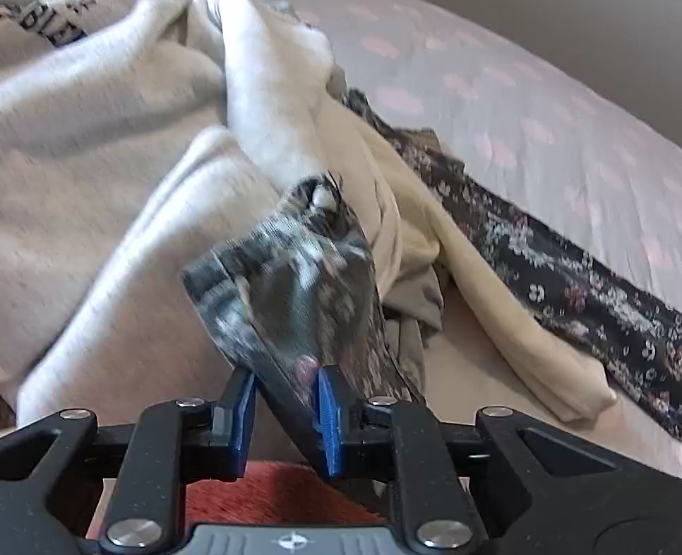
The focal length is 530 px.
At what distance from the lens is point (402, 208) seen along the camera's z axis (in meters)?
0.38

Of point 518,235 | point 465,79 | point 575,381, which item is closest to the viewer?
point 575,381

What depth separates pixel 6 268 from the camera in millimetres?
210

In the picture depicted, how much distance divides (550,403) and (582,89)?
99.5 centimetres

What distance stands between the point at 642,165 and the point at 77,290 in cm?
102.3

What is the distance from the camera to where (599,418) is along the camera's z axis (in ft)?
1.37

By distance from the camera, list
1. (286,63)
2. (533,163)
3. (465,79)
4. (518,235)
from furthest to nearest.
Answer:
(465,79) > (533,163) > (518,235) > (286,63)

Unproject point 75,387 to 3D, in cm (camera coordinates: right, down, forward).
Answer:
(-10.2, 4.4, 18.2)

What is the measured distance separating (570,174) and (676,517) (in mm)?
749

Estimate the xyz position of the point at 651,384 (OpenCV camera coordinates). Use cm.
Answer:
(32.2, 11.2, 46.6)

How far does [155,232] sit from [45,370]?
0.07m

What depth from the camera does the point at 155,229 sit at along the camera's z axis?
7.79 inches

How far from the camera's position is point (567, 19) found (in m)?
1.64

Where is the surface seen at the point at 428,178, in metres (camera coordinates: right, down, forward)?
(0.093, -0.103, 0.542)

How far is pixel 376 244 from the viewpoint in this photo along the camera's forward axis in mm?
326

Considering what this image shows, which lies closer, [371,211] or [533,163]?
[371,211]

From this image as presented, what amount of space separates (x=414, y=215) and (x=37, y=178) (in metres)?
0.26

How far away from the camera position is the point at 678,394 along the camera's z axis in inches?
18.23

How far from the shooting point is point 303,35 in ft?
1.14

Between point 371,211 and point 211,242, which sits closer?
point 211,242

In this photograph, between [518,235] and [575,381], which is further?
[518,235]

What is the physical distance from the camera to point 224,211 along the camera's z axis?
20.6 centimetres

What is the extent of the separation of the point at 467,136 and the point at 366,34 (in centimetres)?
29.8
